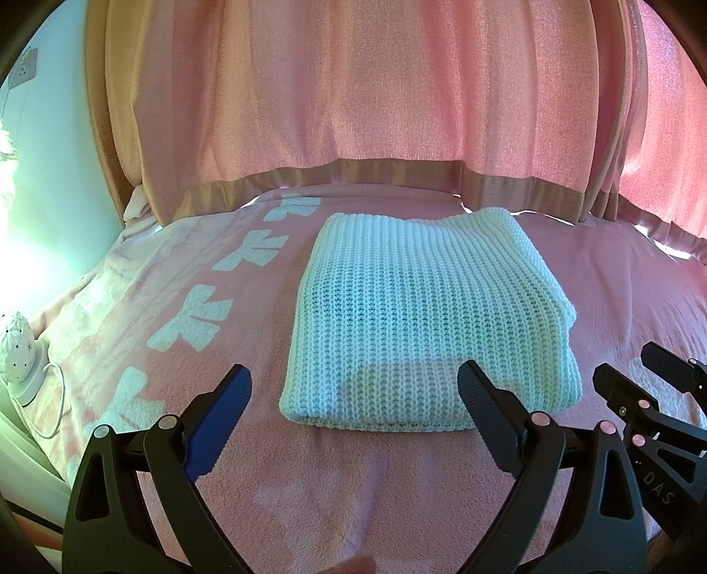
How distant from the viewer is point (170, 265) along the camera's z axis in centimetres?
39.4

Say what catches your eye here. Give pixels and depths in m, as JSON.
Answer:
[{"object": "white knit sweater", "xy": [424, 318], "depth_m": 0.197}]

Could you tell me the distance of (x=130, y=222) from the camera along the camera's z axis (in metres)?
0.487

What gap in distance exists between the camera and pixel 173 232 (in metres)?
0.472

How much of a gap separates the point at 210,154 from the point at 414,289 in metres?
0.472

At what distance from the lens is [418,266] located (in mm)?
228

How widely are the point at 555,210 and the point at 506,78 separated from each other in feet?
0.912

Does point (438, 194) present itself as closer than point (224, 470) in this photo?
No

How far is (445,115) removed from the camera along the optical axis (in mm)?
382

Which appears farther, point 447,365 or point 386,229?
point 386,229

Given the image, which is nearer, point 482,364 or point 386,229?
point 482,364

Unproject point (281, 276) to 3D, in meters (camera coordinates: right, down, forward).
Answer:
(-0.091, -0.019, 0.346)

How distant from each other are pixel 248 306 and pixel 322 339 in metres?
0.151

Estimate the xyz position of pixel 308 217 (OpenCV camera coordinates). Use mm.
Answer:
(-76, -126, 458)

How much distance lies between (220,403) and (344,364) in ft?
0.376

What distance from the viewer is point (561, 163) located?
1.157 ft

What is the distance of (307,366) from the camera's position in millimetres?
189

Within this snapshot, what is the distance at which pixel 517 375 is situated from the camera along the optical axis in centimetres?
16.3
